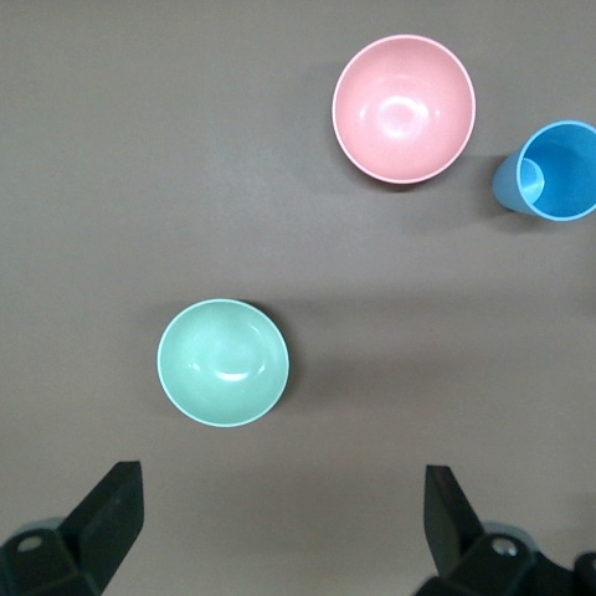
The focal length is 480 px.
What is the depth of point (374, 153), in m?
0.487
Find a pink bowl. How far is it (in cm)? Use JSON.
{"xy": [404, 98], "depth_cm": 48.1}
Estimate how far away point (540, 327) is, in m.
0.526
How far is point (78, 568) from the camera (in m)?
0.110
